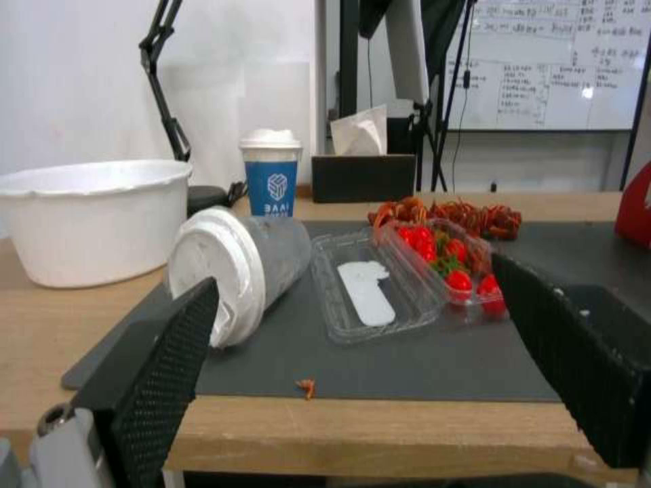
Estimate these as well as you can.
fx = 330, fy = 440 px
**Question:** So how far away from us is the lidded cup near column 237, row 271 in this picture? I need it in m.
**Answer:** The depth is 0.250m.

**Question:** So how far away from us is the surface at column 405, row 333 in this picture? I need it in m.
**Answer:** The depth is 0.298m.

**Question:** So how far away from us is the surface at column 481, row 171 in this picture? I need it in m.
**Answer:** The depth is 2.679m.

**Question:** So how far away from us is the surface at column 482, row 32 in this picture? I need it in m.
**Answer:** The depth is 2.269m.

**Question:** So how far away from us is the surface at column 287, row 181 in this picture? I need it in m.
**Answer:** The depth is 0.454m.

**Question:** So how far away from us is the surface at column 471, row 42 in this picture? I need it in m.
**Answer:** The depth is 2.282m.

